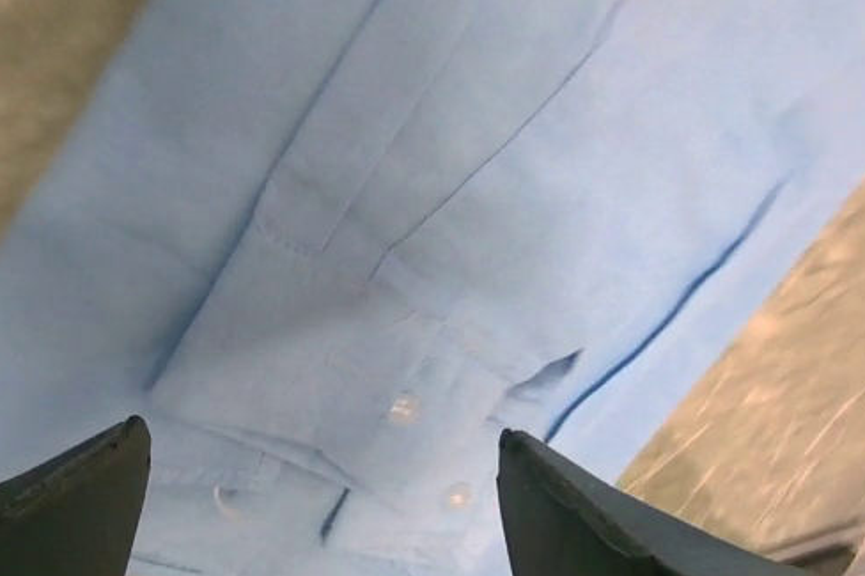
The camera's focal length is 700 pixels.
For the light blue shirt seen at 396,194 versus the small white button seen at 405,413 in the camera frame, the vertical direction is up.
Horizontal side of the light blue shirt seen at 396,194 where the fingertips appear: left
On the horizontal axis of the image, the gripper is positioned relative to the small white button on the left.
